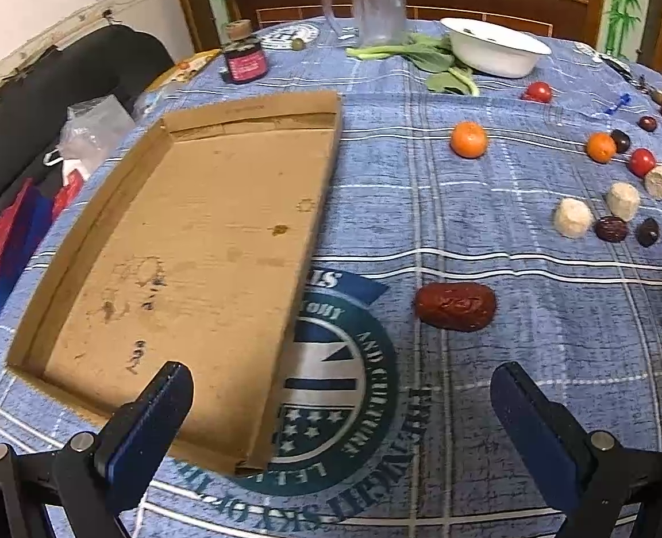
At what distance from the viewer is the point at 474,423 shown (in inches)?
5.93

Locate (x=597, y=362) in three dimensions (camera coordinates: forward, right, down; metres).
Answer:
(0.155, 0.152, 0.055)

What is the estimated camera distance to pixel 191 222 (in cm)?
26.4

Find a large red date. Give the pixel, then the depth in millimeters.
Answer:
(455, 306), 172 millimeters

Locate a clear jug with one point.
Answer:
(373, 3)

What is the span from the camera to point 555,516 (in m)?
0.112

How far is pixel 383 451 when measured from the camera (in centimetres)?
15.1

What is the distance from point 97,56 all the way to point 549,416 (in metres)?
1.385

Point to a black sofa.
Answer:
(29, 115)

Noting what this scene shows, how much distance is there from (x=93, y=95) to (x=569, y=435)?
1320 mm

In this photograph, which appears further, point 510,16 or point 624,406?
point 510,16

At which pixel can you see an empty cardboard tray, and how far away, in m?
(184,253), 0.243 m

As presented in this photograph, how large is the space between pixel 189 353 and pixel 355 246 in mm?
125

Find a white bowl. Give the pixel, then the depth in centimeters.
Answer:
(494, 46), 32.0 centimeters

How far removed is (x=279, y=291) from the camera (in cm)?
21.3

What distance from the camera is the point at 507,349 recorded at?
0.560 feet

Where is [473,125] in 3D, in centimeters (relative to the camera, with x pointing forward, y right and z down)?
(26.1, 11.9, -12.0)

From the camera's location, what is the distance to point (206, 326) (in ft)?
0.668

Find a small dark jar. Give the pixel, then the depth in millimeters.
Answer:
[245, 60], 408 millimeters

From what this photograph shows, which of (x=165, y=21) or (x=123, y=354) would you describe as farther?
(x=165, y=21)

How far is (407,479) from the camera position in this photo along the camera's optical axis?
0.461 feet

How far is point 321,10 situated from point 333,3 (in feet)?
0.168

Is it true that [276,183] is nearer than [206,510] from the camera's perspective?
No
